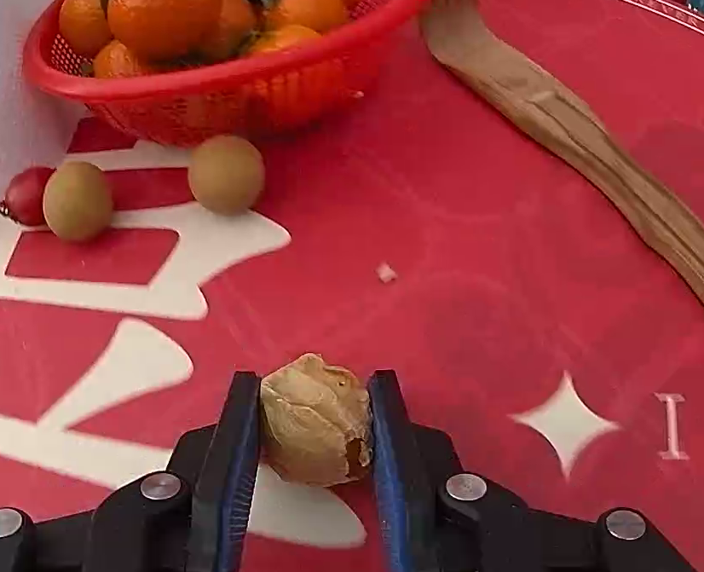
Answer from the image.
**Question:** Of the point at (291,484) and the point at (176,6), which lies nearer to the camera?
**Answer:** In the comparison between the point at (291,484) and the point at (176,6), the closer to the camera is the point at (291,484).

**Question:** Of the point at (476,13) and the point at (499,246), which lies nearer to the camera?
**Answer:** In the comparison between the point at (476,13) and the point at (499,246), the closer to the camera is the point at (499,246).

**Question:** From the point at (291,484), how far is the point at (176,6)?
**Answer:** Measured in 3D, the distance from the point at (291,484) to the point at (176,6) is 0.149 metres.

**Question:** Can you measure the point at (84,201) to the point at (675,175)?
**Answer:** Measured in 3D, the distance from the point at (84,201) to the point at (675,175) is 0.211 metres.

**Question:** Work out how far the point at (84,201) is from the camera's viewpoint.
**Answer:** The point at (84,201) sits 0.153 metres from the camera.

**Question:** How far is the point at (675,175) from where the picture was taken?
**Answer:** The point at (675,175) lies at roughly 0.170 metres from the camera.

